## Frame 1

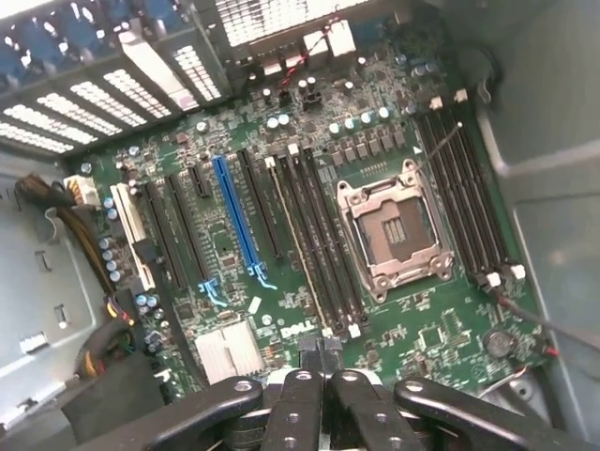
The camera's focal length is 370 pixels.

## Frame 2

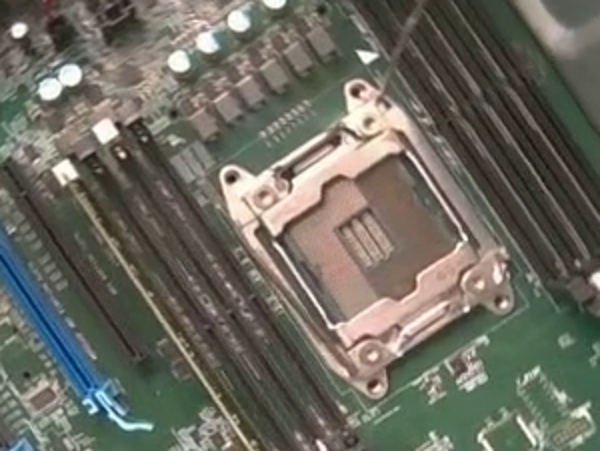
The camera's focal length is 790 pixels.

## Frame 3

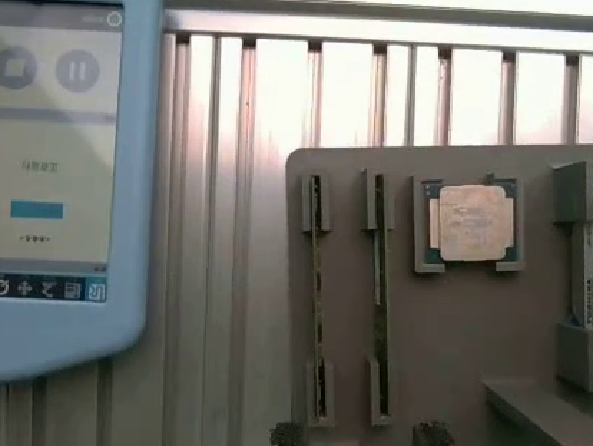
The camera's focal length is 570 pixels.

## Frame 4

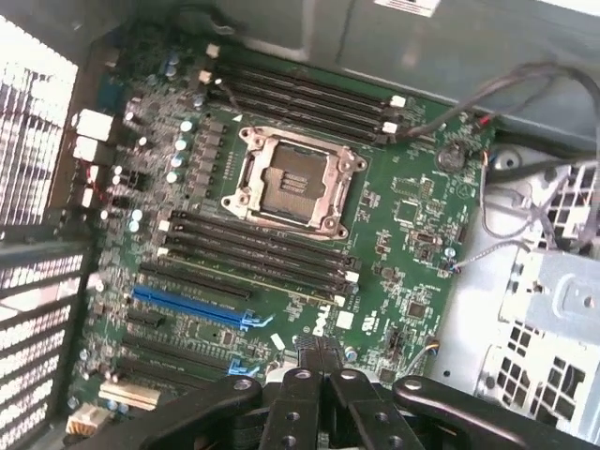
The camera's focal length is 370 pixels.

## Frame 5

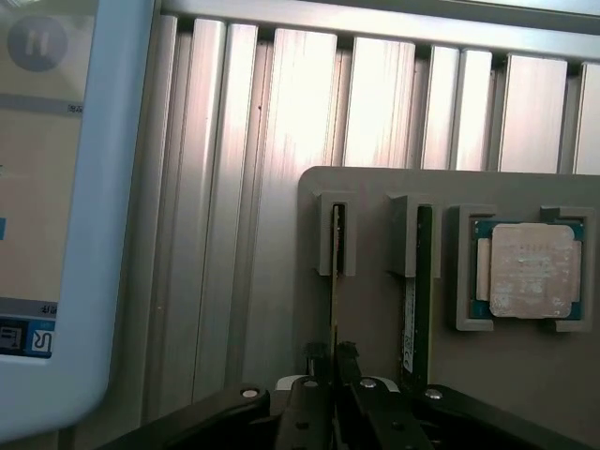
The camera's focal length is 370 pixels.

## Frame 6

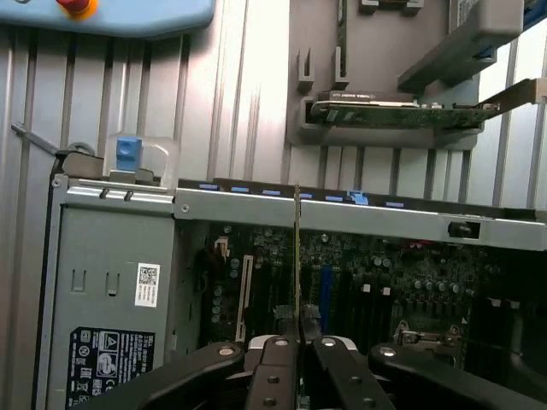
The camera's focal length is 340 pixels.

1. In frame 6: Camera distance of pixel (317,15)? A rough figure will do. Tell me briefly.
The range from the camera to pixel (317,15) is 35 cm.
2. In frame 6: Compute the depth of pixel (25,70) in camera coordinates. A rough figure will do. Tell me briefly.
The distance from the camera to pixel (25,70) is 35 cm.
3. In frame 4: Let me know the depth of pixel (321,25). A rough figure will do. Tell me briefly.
The camera is separated from pixel (321,25) by 23 cm.
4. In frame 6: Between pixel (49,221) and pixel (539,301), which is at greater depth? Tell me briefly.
Depth comparison of pixel (49,221) and pixel (539,301): the farther is pixel (539,301).
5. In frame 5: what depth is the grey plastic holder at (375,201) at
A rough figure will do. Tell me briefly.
In camera coordinates, the grey plastic holder at (375,201) has a depth of 18 cm.
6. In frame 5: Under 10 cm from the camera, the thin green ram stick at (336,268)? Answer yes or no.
no
